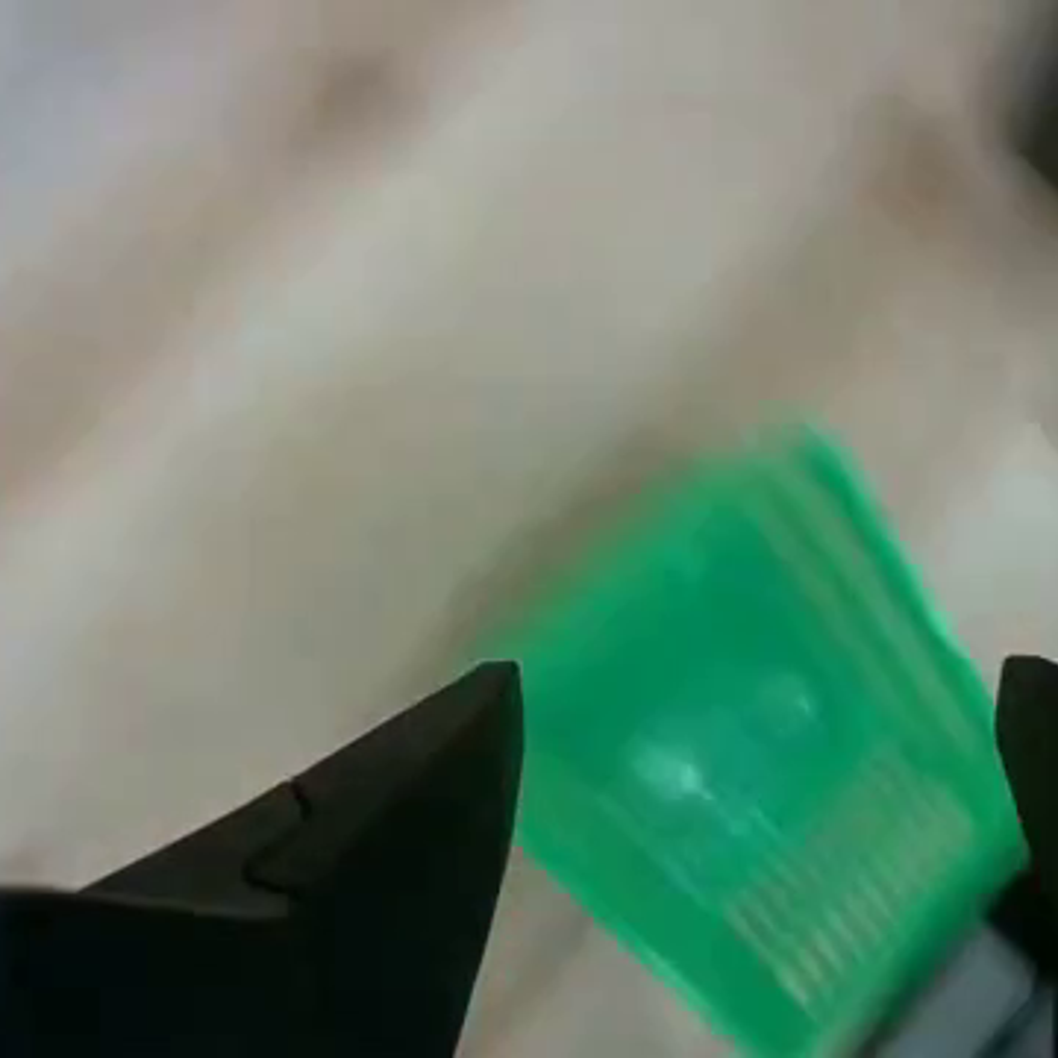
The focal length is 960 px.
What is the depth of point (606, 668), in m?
0.275
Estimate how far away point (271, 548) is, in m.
0.227
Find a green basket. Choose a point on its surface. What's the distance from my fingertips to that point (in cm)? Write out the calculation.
Where the fingertips would meet: pixel (761, 705), depth ~ 11.0 cm
Green basket: pixel (771, 818), depth ~ 31.3 cm
Forward = object depth - fingertip depth = 31.3 - 11.0 = 20.3 cm
Right of the fingertips ~ 2.2 cm
Down from the fingertips ~ 7.3 cm
Total distance = sqrt(forward**2 + right**2 + down**2) = sqrt(20.3**2 + 2.2**2 + 7.3**2) = 21.7 cm
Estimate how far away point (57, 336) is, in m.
0.198
